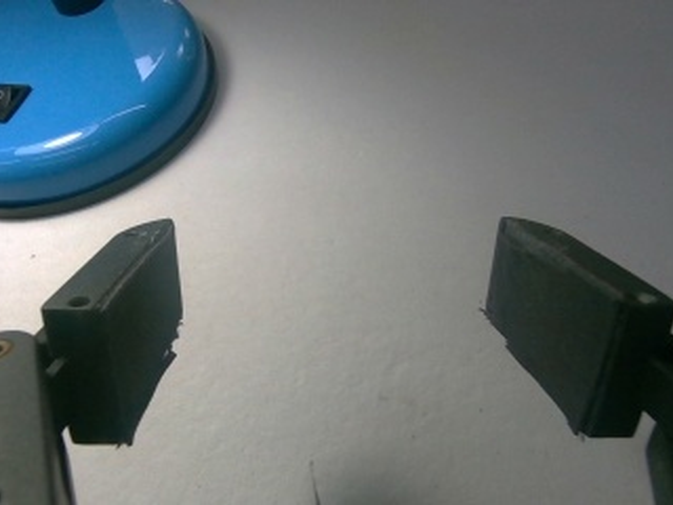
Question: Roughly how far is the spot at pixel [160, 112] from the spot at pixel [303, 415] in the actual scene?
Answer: 13.0 cm.

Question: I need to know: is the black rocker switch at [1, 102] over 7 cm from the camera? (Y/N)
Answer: Y.

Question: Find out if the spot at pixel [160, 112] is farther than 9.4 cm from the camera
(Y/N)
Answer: Y.

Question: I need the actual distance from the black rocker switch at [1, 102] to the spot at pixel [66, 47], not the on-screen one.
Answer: 4.0 cm.

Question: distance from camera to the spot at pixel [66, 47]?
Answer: 19.3 cm.

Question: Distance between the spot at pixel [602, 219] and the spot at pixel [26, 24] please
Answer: 26.3 cm.

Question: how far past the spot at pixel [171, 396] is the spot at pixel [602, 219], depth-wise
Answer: 3.9 cm.

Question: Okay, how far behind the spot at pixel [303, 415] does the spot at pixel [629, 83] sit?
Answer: 8.3 cm.

